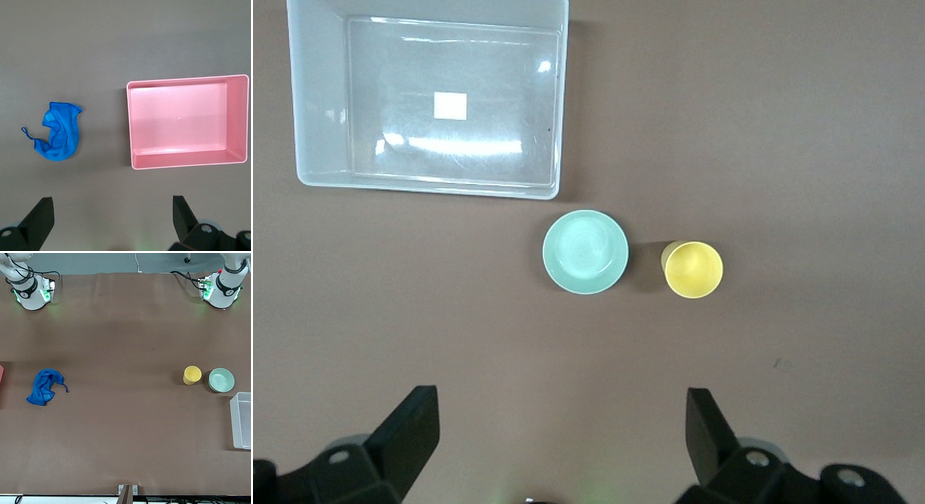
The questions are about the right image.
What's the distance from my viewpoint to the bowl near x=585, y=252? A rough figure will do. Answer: roughly 25 in
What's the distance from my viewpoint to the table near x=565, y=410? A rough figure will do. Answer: roughly 27 in
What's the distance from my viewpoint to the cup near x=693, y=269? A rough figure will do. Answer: roughly 24 in
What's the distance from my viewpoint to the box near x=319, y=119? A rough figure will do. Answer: roughly 21 in
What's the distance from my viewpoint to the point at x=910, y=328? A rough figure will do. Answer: roughly 26 in
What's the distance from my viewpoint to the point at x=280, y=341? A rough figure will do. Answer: roughly 25 in
